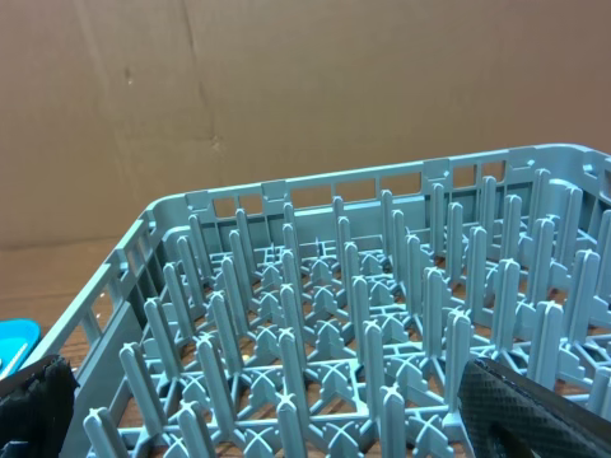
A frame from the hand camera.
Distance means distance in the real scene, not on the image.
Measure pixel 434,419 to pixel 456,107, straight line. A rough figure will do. 42 centimetres
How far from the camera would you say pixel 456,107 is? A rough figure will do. 57 centimetres
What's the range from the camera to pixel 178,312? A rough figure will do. 38 centimetres
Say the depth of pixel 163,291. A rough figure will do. 44 centimetres
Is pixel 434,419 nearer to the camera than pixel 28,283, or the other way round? Pixel 434,419
